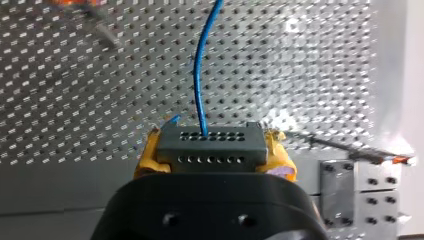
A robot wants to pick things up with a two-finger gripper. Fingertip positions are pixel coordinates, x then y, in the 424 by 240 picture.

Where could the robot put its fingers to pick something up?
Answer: [[377, 136], [378, 169]]

